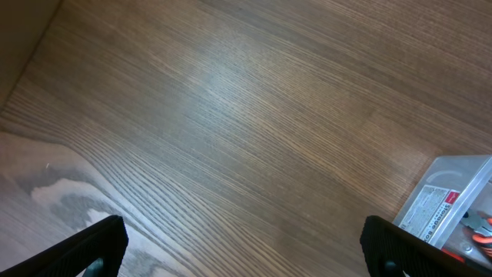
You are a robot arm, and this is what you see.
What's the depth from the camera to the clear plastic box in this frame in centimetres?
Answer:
23.7 cm
